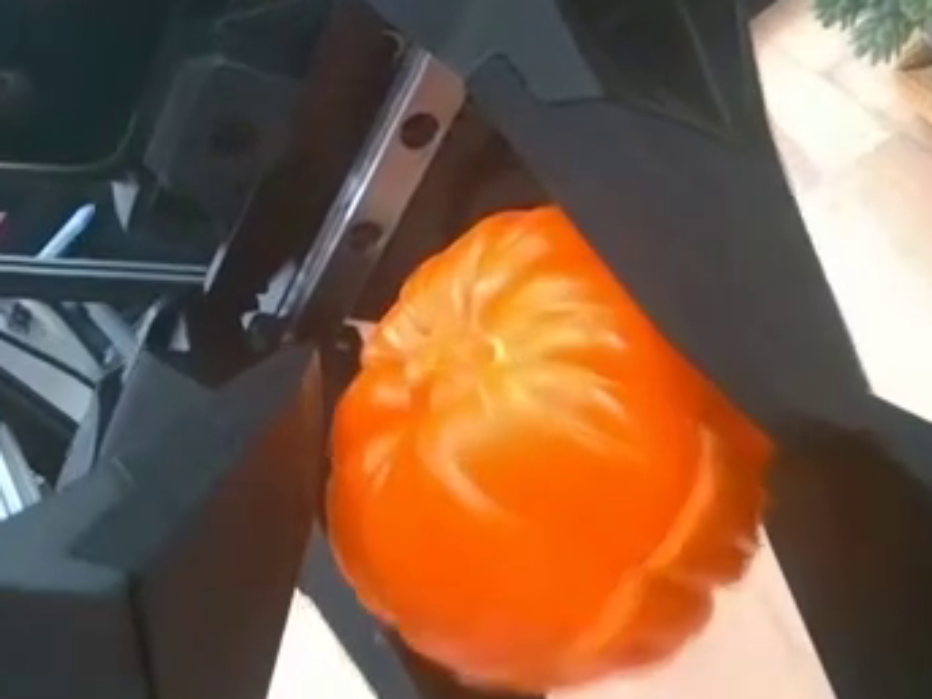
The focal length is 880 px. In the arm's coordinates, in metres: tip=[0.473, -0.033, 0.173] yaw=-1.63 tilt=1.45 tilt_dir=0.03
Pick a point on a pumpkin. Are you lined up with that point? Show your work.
Pumpkin: at (547, 490)
Going straight down, the gripper lands at: (547, 391)
Offset right in the image ≈ 0.001 m
Offset up in the image ≈ -0.020 m
Image right, in the arm's axes = (cos(yaw), sin(yaw)) = (cos(-1.63), sin(-1.63)) = (-0.059, -0.998)
Image up, in the arm's axes = (-sin(yaw), cos(yaw)) = (0.998, -0.059)
Move = offset right * image right + offset up * image up = 0.001 * (-0.059, -0.998) + (-0.020) * (0.998, -0.059) = (-0.020, 0.000) m
Target = tip + move = (0.473, -0.033) + (-0.020, 0.000) = (0.453, -0.033) m
Length of the move = sqrt((-0.020)^2 + 0.000^2) = 0.02000 m
Lined up (within 0.02 m)? 0.02000 >= 0.02, so no
